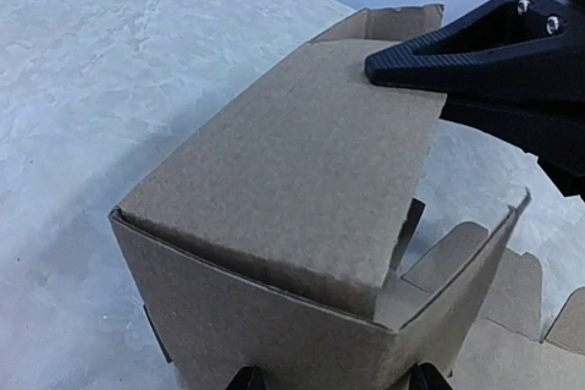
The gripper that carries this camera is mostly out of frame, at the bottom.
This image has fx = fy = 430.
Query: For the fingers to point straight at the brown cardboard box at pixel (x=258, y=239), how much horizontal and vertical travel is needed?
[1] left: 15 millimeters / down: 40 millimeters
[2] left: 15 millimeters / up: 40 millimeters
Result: 2
